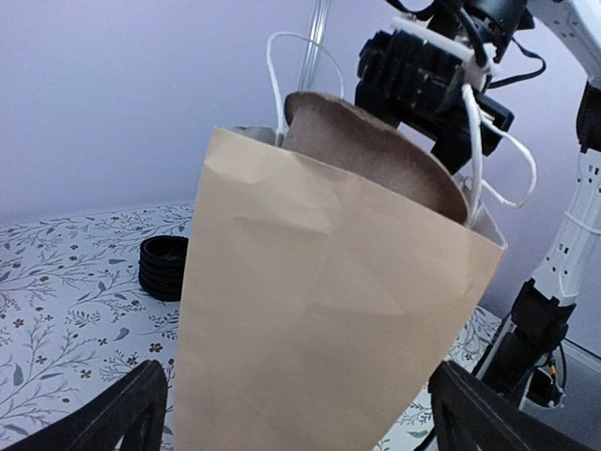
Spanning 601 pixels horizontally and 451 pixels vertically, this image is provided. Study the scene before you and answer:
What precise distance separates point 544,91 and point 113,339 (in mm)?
832

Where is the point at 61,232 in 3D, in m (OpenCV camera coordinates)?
(-0.463, 0.023, 0.511)

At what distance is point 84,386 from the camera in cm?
25.4

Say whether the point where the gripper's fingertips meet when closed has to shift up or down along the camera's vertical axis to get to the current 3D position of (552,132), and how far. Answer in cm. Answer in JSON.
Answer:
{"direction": "up", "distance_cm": 22.4}

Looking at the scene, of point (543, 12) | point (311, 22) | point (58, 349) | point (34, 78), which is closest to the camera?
point (543, 12)

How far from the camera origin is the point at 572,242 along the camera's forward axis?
0.290 m

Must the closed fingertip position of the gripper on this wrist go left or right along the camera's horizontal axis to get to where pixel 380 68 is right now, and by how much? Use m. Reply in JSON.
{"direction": "right", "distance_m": 0.029}

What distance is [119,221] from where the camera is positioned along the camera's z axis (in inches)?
23.96

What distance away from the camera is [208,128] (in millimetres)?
767

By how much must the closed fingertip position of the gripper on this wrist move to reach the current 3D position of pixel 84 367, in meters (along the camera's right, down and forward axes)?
(-0.237, 0.111, 0.183)

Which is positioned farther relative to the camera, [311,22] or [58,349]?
[311,22]

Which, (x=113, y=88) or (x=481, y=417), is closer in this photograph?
(x=481, y=417)

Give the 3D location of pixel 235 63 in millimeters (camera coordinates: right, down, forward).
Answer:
(-159, -401, 738)

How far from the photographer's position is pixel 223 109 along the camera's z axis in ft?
2.528

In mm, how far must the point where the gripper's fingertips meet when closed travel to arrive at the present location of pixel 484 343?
499

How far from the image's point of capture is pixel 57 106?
1.628 ft

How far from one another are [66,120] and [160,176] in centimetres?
26.8

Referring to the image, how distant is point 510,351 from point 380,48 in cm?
46.1

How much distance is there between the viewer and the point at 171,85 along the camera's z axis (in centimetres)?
65.4

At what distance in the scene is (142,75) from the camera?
59.7 centimetres

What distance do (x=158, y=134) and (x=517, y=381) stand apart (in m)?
0.844

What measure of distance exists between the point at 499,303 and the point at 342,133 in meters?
0.663

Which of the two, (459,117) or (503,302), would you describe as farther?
(503,302)

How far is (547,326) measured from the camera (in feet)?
1.006

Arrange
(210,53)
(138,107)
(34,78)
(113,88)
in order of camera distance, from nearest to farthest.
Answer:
(34,78) < (113,88) < (138,107) < (210,53)

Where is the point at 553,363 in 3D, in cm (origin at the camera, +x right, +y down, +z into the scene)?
(42.2, 23.4, 37.4)

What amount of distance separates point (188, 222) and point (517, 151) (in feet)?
2.346
